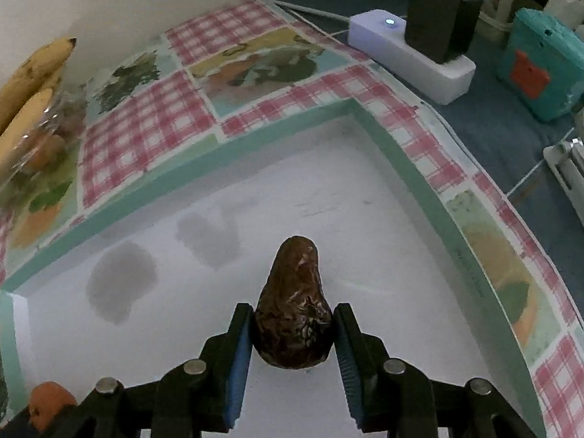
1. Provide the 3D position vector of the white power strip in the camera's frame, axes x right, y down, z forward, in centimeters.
(9.7, -13.4, 18.9)
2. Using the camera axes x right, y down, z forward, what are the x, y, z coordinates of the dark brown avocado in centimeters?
(0.1, 2.8, 10.6)
